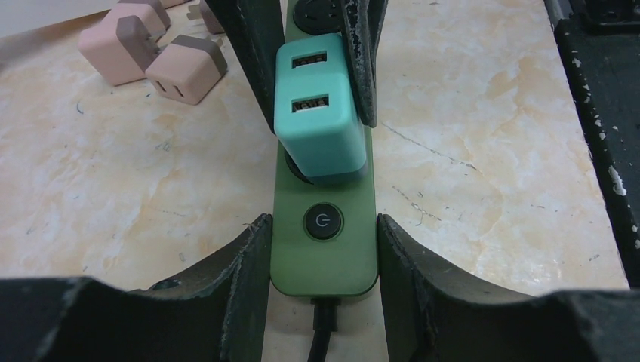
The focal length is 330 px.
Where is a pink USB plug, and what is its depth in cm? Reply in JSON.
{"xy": [187, 68], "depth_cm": 23.0}
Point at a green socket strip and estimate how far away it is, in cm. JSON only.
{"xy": [321, 268], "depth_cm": 13.1}
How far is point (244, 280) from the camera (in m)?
0.090
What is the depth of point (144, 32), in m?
0.252
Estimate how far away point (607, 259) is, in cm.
15.3
